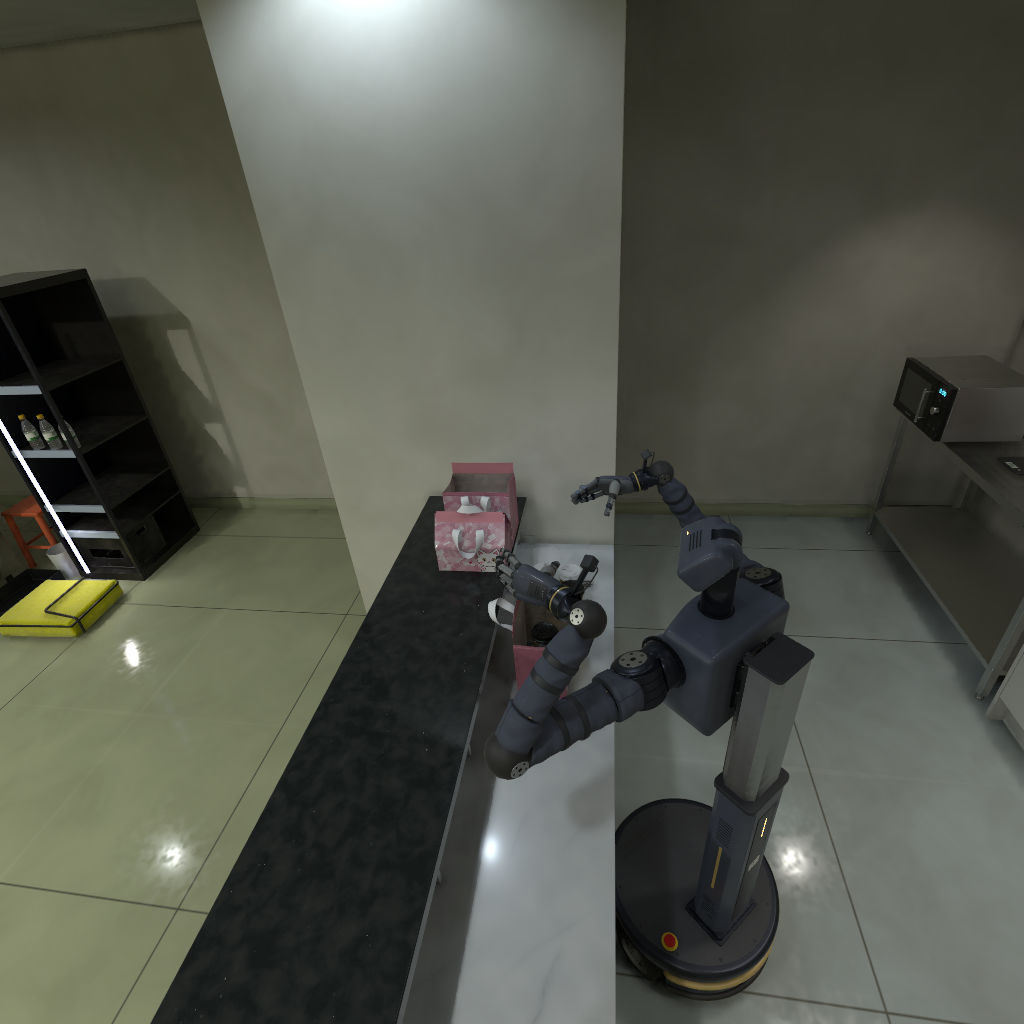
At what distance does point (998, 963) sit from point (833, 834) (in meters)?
0.520

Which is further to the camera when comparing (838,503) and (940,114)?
(838,503)

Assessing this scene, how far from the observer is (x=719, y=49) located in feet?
8.914

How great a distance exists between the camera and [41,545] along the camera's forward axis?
440.1 cm

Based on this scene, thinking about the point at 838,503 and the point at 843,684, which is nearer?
the point at 843,684

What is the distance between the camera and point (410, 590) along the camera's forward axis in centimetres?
193.6

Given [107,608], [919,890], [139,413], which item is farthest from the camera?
[139,413]

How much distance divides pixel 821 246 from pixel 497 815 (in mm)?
3245

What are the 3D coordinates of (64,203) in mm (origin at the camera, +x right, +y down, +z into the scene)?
(-2813, -1939, 3565)

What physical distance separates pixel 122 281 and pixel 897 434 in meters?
5.007

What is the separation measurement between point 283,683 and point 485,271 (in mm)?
2318

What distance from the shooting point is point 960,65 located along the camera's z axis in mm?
2622

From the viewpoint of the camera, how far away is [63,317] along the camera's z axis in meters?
3.583

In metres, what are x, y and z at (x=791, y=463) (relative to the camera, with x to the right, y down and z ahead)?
(1.857, -0.322, 3.769)

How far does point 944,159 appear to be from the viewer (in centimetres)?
281.2

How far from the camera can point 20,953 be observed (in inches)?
79.41

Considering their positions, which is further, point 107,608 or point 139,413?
point 139,413

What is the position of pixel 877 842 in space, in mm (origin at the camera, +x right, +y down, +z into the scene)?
(1363, 1232, 2115)

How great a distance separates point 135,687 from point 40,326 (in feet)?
7.952

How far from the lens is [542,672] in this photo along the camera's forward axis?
104.1 cm

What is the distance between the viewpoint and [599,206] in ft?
5.906

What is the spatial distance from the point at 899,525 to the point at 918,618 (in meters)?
0.648

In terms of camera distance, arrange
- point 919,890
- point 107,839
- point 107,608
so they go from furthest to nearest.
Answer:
point 107,608 → point 107,839 → point 919,890
